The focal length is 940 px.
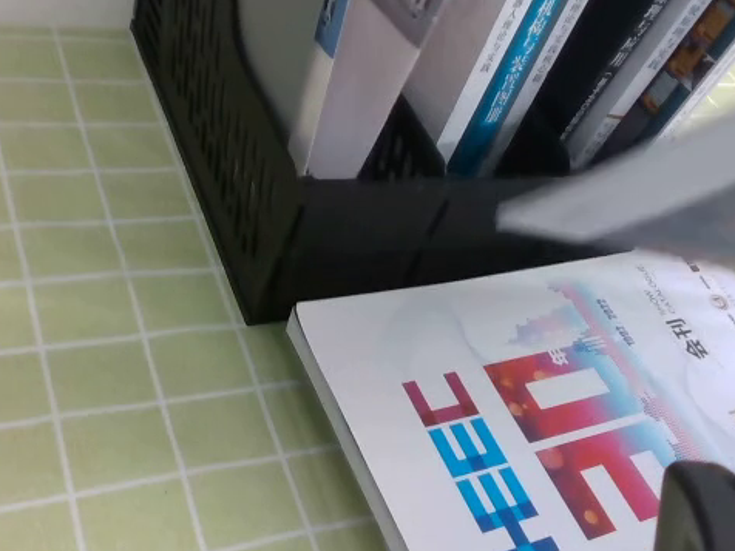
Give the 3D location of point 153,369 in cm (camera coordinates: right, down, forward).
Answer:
(-10.7, 4.7, 47.1)

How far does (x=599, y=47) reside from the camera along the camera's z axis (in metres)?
0.524

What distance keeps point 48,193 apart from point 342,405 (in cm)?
22.1

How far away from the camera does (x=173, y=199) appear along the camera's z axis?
56.0 centimetres

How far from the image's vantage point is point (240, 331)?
1.656ft

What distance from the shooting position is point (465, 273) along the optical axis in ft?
1.760

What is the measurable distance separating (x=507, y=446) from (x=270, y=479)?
0.114 m

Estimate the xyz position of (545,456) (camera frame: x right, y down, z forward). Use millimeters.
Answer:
(85, 87, 448)

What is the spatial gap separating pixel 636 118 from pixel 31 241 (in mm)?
344

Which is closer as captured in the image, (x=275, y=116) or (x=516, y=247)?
(x=275, y=116)

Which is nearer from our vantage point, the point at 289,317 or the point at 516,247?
the point at 289,317

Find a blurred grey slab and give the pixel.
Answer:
[712, 190]

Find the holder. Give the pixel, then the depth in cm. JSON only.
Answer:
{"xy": [220, 141], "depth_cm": 52.6}

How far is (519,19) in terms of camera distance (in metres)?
0.457

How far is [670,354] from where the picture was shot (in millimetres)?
524

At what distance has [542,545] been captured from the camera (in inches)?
16.34

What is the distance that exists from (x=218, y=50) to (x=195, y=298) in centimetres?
13.5

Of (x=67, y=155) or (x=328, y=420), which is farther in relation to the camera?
(x=67, y=155)

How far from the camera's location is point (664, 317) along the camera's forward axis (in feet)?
1.783
